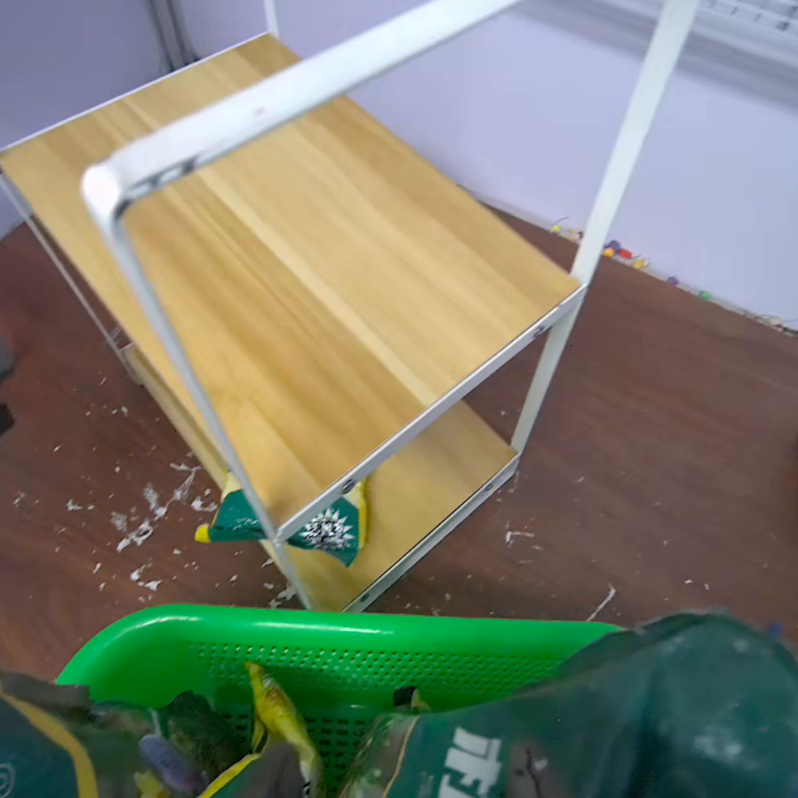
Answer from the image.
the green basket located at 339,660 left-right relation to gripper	left
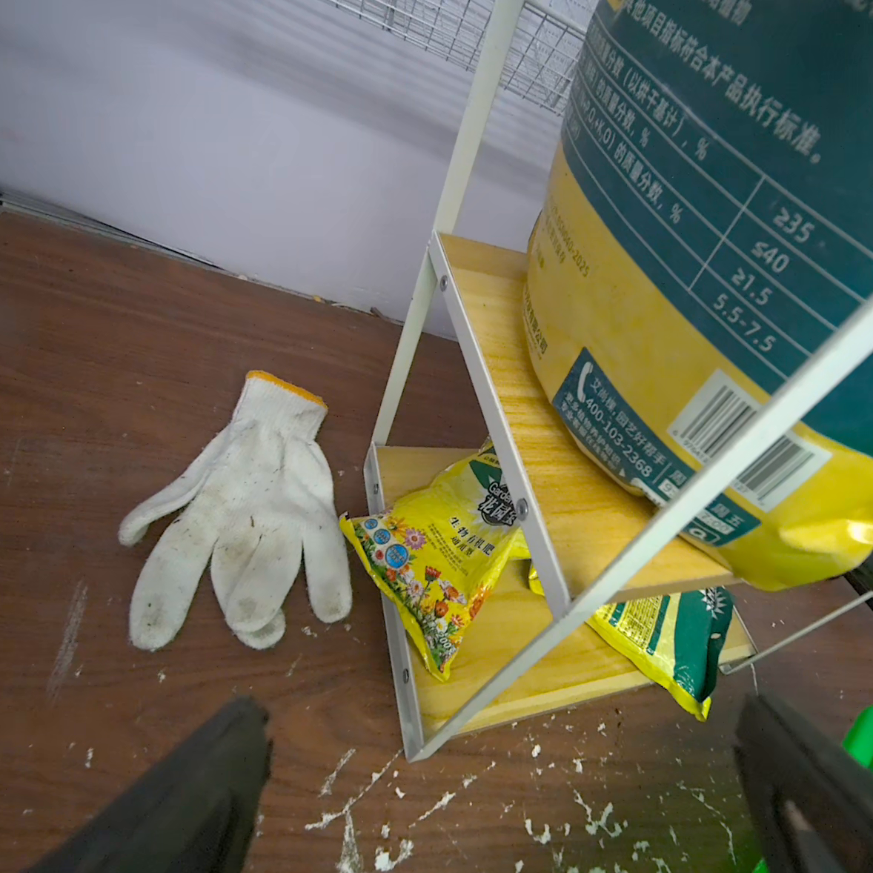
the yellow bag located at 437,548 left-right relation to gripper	left
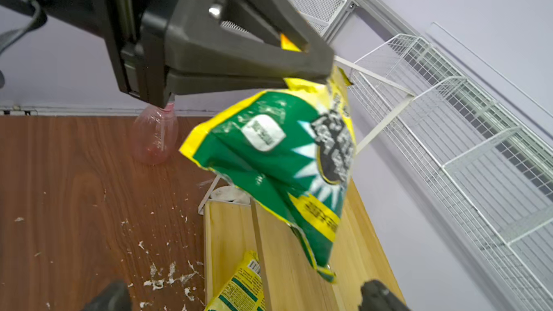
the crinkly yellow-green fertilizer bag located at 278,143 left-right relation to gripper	right
